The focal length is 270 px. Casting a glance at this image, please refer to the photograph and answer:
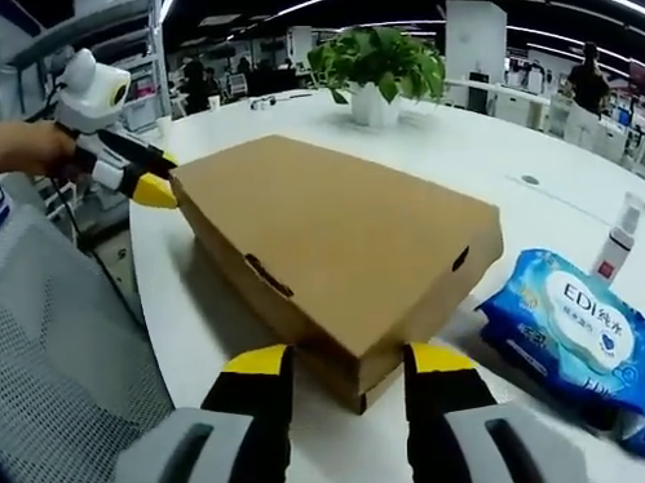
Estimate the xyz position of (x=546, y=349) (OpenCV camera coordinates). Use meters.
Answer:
(0.144, 0.075, 0.123)

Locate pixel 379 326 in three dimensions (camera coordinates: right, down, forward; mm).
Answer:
(21, 32, 97)

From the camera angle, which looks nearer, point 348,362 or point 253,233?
point 348,362

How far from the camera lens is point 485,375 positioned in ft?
0.513

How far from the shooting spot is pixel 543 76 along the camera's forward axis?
10.028ft

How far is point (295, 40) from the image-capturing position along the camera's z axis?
16.562ft

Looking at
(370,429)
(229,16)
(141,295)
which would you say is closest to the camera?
(370,429)

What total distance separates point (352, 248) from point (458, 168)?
405 millimetres

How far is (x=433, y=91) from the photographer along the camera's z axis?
1.913ft

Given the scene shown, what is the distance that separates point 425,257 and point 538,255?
151 mm

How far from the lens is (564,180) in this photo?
39.0 centimetres

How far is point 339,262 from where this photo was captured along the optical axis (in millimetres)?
126

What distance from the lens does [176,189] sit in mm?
239

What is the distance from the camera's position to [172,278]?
10.72 inches

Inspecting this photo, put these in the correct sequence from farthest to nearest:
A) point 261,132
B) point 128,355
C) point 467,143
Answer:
point 261,132 → point 467,143 → point 128,355

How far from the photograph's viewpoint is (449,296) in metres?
0.128

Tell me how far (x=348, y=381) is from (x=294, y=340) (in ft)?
0.122

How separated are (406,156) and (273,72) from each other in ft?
9.739

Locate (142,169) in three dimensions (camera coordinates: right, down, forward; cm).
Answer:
(-17.7, -6.6, 21.7)

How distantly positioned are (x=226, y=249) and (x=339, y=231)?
0.069m

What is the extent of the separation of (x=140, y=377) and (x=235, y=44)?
712.2 cm

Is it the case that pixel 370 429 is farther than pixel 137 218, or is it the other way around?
pixel 137 218

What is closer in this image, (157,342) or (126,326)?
(157,342)
